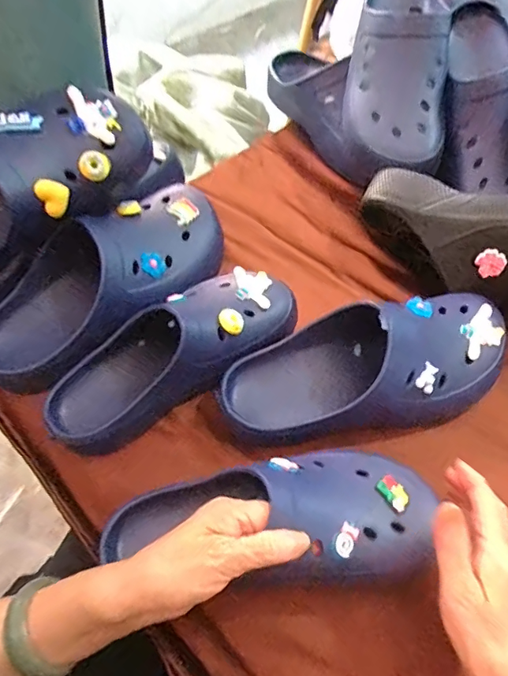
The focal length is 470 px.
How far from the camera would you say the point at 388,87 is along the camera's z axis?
1.820ft

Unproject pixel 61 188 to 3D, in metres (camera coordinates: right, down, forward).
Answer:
(-0.167, -0.129, 0.433)

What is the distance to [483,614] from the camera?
277 millimetres

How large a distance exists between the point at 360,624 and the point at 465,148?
497 millimetres

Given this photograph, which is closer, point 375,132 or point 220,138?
point 375,132

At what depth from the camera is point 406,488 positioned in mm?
347

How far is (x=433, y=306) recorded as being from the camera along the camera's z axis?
456mm

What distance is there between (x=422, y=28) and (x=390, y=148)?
0.12 meters

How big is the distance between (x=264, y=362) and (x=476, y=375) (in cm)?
20.2

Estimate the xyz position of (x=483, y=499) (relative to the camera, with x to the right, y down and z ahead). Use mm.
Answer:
(167, 117, 326)

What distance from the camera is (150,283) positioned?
480mm

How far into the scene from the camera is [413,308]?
445mm

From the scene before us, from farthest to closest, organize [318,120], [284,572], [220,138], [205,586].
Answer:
[220,138] > [318,120] > [284,572] > [205,586]

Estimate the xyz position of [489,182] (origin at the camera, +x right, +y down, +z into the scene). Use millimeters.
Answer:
(262, -172, 526)

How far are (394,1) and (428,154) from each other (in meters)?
0.25

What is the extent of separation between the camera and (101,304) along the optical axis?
0.45 meters

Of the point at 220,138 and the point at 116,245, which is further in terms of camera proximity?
the point at 220,138

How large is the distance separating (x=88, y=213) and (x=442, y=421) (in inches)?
15.70

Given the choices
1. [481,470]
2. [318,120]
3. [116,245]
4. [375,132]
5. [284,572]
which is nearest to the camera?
[284,572]

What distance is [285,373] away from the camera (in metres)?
0.45

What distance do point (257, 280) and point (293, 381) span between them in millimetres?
109

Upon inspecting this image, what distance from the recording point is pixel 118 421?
418 millimetres

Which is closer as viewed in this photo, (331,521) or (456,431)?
(331,521)
